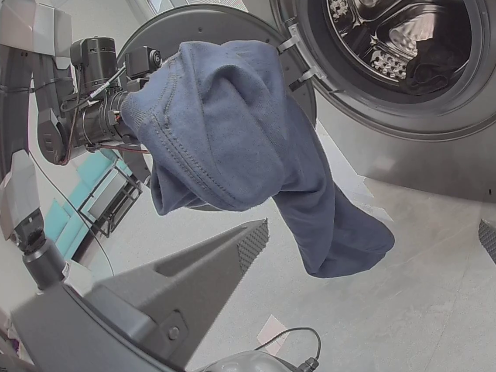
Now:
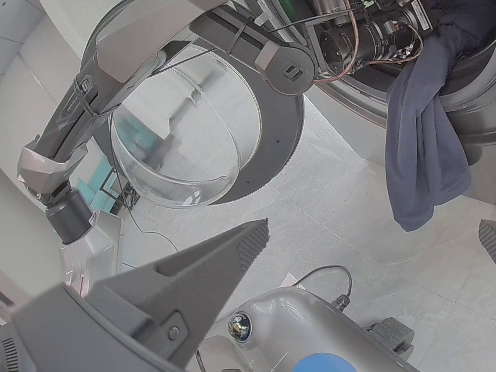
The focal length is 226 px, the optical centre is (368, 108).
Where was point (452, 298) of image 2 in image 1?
[455, 288]
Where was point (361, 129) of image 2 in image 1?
[363, 142]
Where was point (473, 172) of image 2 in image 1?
[461, 168]
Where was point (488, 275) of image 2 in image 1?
[485, 262]
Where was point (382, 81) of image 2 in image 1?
[386, 95]
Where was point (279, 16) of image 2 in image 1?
[307, 40]
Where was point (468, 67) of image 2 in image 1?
[451, 78]
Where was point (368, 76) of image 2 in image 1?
[374, 91]
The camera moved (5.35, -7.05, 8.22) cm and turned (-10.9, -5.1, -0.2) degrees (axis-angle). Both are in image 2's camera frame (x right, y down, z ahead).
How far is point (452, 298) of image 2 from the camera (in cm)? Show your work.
Same point in image 1: (455, 288)
Lens distortion: too large to triangulate
Depth by eye ≈ 34.6 cm
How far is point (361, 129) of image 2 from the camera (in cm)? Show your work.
Same point in image 1: (363, 142)
Lens distortion: small
Corrected for the turn = (363, 142) rotated by (10.9, 5.1, 0.2) degrees = (383, 99)
Shift in y = 99 − 129 = -30 px
Pixels from centre = 99 − 108 = -9 px
Depth = (focal length × move down − pixels from centre × move ahead) / shift = (226 × (-7.05) − (-9) × 8.22) / (-30) = (-1593.3 − (-73.98)) / (-30) = -1519.32 / (-30) = 50.6 cm
